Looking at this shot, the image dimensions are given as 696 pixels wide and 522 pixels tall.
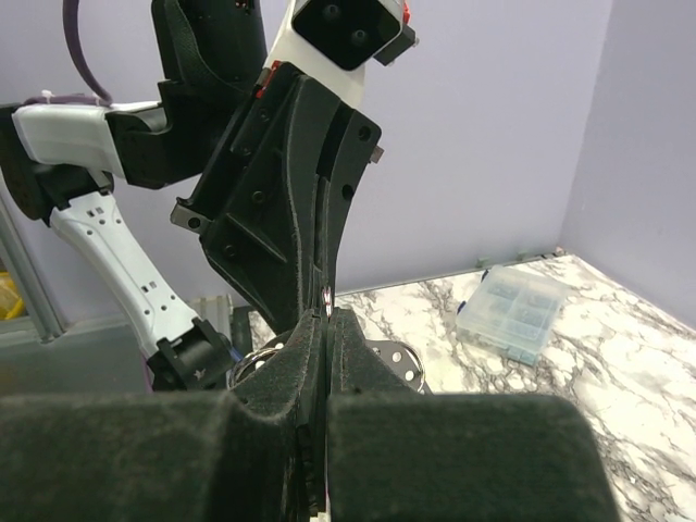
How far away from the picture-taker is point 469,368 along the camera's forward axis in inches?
25.30

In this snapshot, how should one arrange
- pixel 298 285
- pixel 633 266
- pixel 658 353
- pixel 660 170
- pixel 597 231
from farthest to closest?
1. pixel 597 231
2. pixel 633 266
3. pixel 660 170
4. pixel 658 353
5. pixel 298 285

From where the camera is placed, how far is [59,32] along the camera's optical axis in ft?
1.79

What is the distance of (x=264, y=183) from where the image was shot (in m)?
0.20

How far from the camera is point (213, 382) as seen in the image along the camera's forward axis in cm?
50.6

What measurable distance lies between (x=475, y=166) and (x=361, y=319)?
373mm

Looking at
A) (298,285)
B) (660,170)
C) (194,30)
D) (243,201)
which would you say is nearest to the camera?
(298,285)

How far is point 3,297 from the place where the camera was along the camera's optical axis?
1.88 meters

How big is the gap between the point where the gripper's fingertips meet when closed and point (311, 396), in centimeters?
7.3

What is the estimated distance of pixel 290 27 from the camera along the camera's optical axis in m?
0.20

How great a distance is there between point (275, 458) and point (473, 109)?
814 millimetres

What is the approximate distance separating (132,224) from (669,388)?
0.86 m

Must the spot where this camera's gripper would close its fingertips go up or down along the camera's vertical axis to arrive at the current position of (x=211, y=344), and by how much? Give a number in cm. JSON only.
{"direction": "down", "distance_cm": 7.5}

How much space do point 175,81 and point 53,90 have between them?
44.7 centimetres

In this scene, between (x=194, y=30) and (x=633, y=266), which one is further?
(x=633, y=266)

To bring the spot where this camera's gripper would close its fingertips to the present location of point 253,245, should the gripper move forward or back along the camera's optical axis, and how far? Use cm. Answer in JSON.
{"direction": "forward", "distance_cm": 5.3}

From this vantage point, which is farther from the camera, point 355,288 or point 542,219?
point 542,219

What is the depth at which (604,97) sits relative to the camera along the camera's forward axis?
2.643 feet

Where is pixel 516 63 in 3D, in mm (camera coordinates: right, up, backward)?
(292, 356, -749)

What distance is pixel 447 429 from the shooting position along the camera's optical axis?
0.03 meters

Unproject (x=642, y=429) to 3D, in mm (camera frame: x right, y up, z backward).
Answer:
(373, -211, -540)

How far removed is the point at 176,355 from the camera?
1.548 ft

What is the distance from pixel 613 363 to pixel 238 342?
591 millimetres

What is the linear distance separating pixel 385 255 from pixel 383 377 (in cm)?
78.7

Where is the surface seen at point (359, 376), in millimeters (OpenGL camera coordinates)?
(2, -23, -85)

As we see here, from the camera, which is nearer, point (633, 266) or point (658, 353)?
point (658, 353)

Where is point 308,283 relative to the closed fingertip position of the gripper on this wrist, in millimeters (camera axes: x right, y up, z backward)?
(-11, 12, -21)
